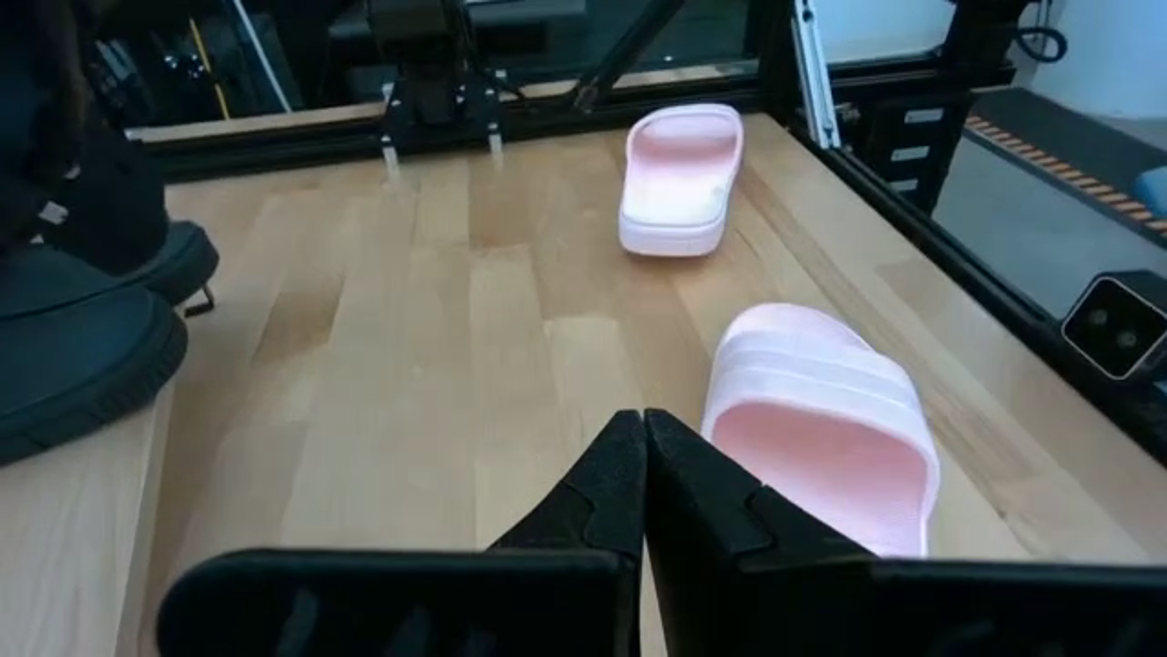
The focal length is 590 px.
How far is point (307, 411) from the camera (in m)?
0.34
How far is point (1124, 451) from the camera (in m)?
0.29
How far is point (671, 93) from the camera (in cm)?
65.0
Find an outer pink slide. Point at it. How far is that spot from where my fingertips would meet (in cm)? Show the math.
Where the fingertips would meet: at (643, 439), depth ≈ 11.0 cm
Outer pink slide: at (686, 139), depth ≈ 50.8 cm
Forward = object depth - fingertip depth = 50.8 - 11.0 = 39.8 cm
Right of the fingertips ≈ 7.4 cm
Down from the fingertips ≈ -18.8 cm
Straight-line distance = sqrt(forward^2 + right^2 + down^2) = sqrt(39.8^2 + 7.4^2 + (-18.8)^2) = 44.6 cm
